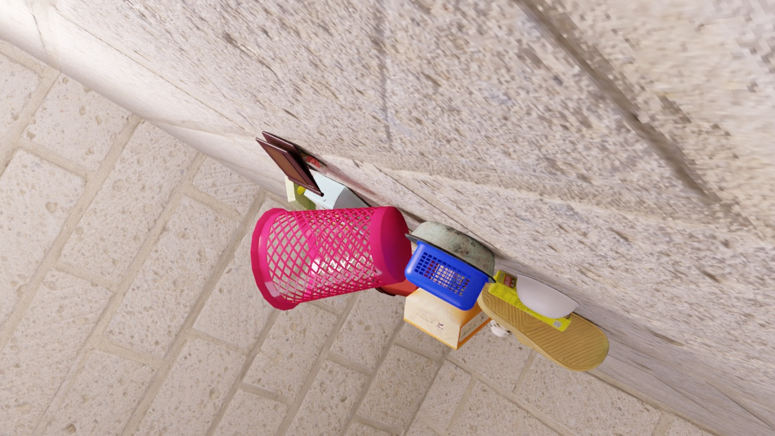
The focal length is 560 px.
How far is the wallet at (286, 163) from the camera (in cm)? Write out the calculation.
Endpoints: (266, 132), (320, 196)
True size ≈ 13.4 cm
Size in the image = √((320 - 266)² + (196 - 132)²) = 84 px
Distance from the camera = focal length · true size / size in the image = 560 · 13.4 / 84 = 89.3 cm
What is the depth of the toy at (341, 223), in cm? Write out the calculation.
Endpoints: (330, 222), (354, 225)
True size ≈ 5.7 cm
Size in the image = √((354 - 330)² + (225 - 222)²) = 24 px
Distance from the camera = focal length · true size / size in the image = 560 · 5.7 / 24 = 133.0 cm
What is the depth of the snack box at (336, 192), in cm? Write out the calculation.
Endpoints: (314, 180), (369, 207)
True size ≈ 11.8 cm
Size in the image = √((369 - 314)² + (207 - 180)²) = 61 px
Distance from the camera = focal length · true size / size in the image = 560 · 11.8 / 61 = 108.3 cm
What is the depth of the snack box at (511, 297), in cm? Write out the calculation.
Endpoints: (489, 284), (568, 326)
True size ≈ 15.8 cm
Size in the image = √((568 - 489)² + (326 - 284)²) = 89 px
Distance from the camera = focal length · true size / size in the image = 560 · 15.8 / 89 = 99.4 cm
